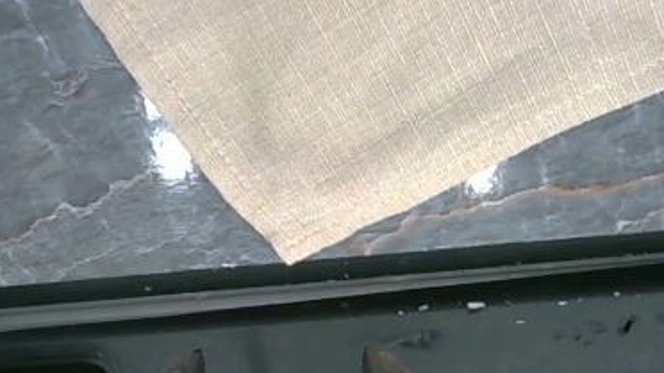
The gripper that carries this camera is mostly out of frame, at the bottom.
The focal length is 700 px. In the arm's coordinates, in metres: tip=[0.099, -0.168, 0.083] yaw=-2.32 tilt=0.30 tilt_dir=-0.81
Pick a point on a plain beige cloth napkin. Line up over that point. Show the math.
Plain beige cloth napkin: at (356, 29)
Going straight down, the gripper lands at: (277, 206)
Gap right in the picture ~ 0.021 m
Gap up in the picture ~ 0.052 m
Picture right, in the arm's axes = (cos(yaw), sin(yaw)) = (cos(-2.32), sin(-2.32)) = (-0.681, -0.732)
Picture up, in the arm's axes = (-sin(yaw), cos(yaw)) = (0.732, -0.681)
Move = gap right * picture right + gap up * picture up = 0.021 * (-0.681, -0.732) + 0.052 * (0.732, -0.681) = (0.024, -0.051) m
Goal = tip + move = (0.099, -0.168) + (0.024, -0.051) = (0.123, -0.219) m
Distance to move = sqrt(0.024**2 + (-0.051)**2) = 0.056 m
Lined up already (within 0.02 m)? 0.056 >= 0.02, so no
